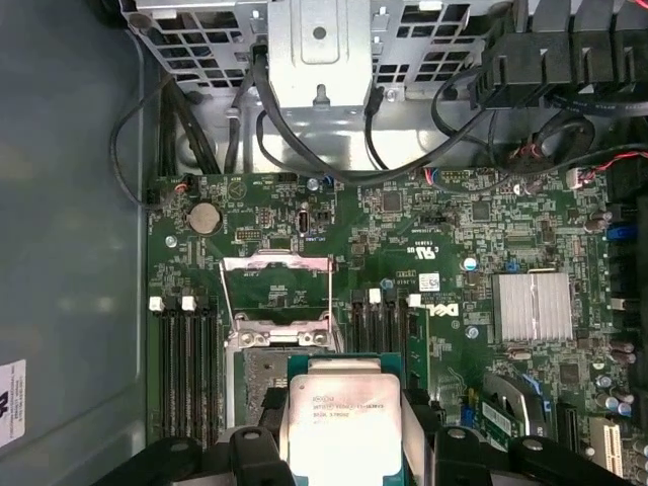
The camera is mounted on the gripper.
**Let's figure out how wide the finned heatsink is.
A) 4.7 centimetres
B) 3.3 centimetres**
A) 4.7 centimetres

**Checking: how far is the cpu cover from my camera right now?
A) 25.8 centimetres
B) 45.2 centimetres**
A) 25.8 centimetres

